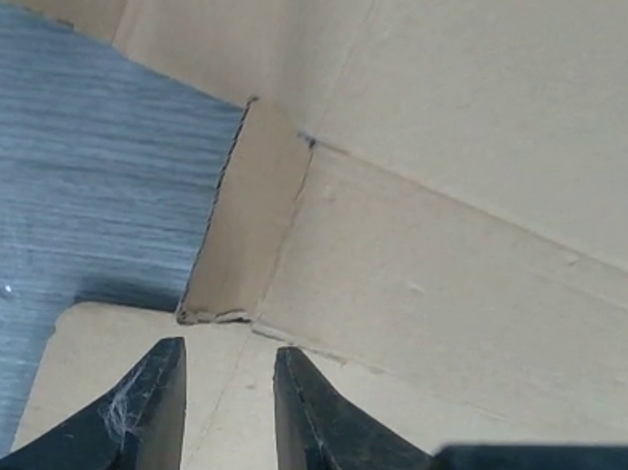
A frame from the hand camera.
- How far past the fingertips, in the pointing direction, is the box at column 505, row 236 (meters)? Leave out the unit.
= 0.056
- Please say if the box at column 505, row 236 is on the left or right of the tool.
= right
